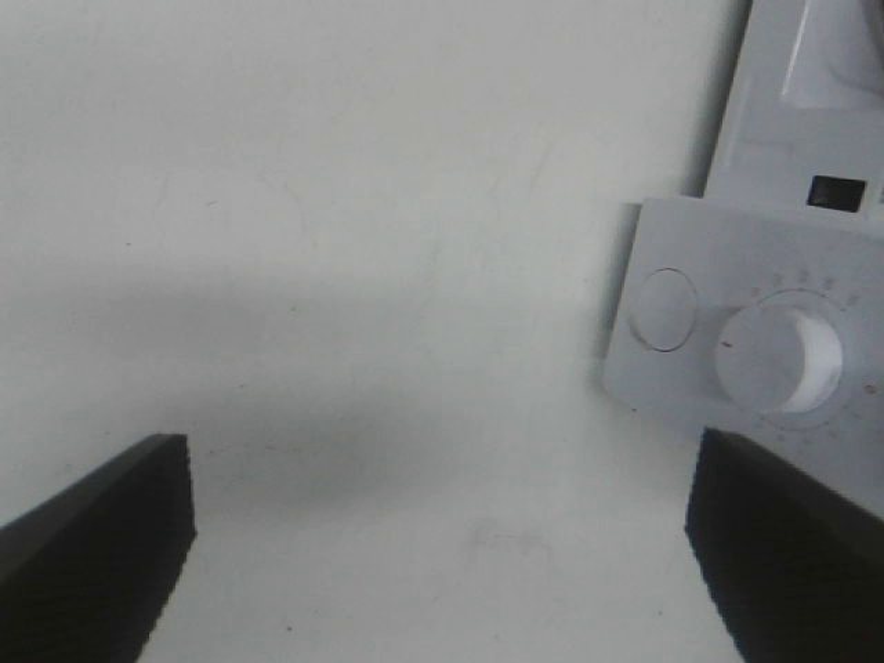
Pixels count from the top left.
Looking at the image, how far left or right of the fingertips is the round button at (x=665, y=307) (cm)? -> Just about 9.9 centimeters right.
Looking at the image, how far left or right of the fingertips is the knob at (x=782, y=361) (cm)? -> Just about 11.3 centimeters right.
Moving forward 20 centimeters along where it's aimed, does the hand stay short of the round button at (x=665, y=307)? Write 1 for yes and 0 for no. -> 0
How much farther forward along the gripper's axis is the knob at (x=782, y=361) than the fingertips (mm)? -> Approximately 101 millimeters.
